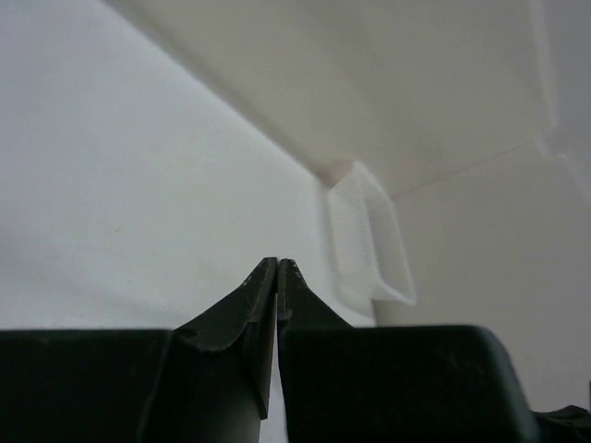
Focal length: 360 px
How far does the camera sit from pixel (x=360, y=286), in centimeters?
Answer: 84.0 cm
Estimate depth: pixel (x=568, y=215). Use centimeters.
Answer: 79.6 cm
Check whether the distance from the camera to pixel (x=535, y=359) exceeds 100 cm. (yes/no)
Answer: No
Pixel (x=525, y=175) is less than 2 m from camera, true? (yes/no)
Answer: Yes
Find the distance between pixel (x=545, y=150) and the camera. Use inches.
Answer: 34.4 in
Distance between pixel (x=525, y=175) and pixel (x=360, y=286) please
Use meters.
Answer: 0.499 m
